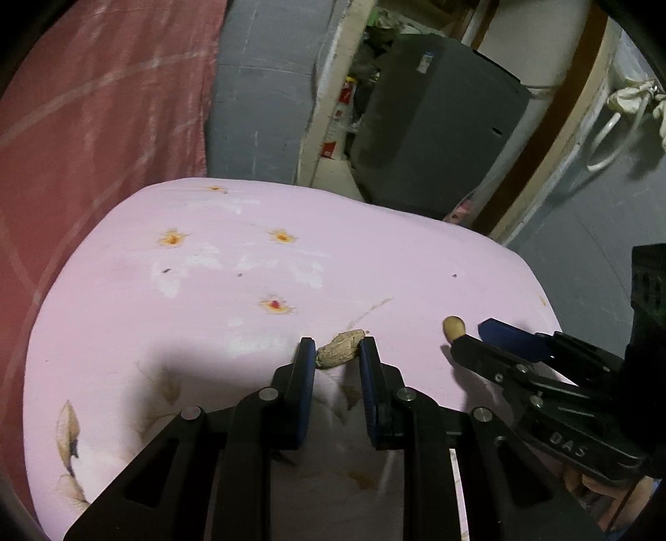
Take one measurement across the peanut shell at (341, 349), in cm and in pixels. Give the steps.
True span ≈ 1.3 cm
Edge pixels: (335, 336), (347, 361)
Span in the image = √((347 - 335)² + (361 - 336)²) = 28 px
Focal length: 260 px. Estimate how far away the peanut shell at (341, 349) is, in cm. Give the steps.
Distance from the camera = focal length × true span / span in the image = 260 × 1.3 / 28 = 12.1 cm
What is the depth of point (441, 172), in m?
0.94
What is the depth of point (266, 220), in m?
0.16
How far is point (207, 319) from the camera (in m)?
0.11
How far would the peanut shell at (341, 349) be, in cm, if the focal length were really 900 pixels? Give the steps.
Distance from the camera = focal length × true span / span in the image = 900 × 1.3 / 28 = 41.8 cm
